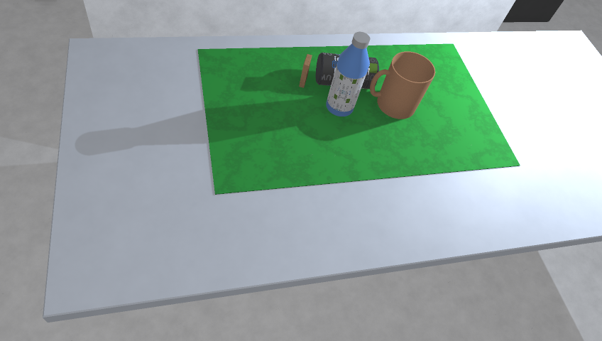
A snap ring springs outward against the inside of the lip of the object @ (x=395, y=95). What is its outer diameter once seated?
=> 8.3 centimetres
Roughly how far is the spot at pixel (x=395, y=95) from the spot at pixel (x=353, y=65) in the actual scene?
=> 12.8 centimetres
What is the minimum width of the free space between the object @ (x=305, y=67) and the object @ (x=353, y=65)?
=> 5.6 centimetres
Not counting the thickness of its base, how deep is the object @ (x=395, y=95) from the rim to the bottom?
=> 10.4 centimetres
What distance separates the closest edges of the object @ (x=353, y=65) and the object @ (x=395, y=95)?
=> 2.6 centimetres
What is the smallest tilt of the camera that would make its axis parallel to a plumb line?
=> 36°
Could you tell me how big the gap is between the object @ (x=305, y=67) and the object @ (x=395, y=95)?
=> 12.9 centimetres
